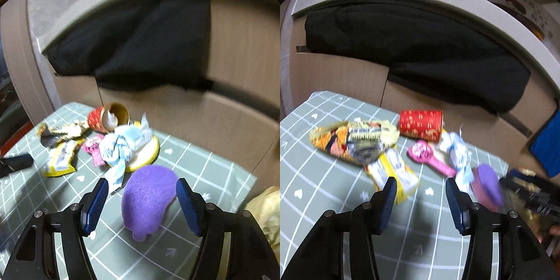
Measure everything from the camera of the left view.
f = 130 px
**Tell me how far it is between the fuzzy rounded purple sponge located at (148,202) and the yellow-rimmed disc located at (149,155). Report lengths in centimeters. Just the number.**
9.0

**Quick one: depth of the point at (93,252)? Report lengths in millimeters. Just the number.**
123

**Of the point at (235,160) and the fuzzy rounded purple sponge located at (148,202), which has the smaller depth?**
fuzzy rounded purple sponge located at (148,202)

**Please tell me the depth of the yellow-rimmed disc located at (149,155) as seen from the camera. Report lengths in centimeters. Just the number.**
22.4

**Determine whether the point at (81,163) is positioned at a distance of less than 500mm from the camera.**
yes

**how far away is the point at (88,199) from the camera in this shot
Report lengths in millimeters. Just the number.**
82

